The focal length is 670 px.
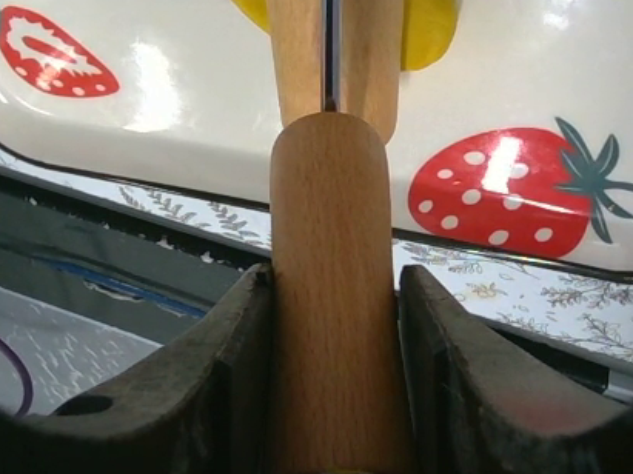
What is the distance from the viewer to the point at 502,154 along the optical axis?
24.8 cm

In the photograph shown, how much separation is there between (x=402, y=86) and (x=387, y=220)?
0.11 metres

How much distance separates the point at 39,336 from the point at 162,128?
0.32m

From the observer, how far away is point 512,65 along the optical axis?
0.716 ft

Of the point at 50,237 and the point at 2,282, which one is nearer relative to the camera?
the point at 50,237

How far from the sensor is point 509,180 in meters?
0.26

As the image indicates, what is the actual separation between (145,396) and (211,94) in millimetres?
217

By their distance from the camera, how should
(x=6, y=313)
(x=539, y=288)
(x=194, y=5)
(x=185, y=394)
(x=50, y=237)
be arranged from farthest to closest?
(x=6, y=313) > (x=50, y=237) > (x=539, y=288) > (x=194, y=5) > (x=185, y=394)

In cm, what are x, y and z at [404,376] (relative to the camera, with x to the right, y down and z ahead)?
(1.7, 2.6, 12.7)

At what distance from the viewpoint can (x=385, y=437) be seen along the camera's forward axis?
0.12 meters

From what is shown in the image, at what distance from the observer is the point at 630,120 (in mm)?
217

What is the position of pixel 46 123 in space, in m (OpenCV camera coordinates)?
(-0.132, -0.056, 0.329)

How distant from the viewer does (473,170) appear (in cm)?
25.8

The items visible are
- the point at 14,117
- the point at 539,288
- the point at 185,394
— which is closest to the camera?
the point at 185,394

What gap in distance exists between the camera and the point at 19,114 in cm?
33.0

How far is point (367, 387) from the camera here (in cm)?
11.9

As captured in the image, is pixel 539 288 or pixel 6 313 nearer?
pixel 539 288

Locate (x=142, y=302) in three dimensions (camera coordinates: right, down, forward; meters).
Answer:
(-0.112, 0.042, 0.438)

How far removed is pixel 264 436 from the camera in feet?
0.33

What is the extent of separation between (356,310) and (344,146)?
41 mm

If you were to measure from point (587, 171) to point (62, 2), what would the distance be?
0.22m

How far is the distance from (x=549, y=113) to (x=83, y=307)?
0.36 m

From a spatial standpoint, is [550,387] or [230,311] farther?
[230,311]
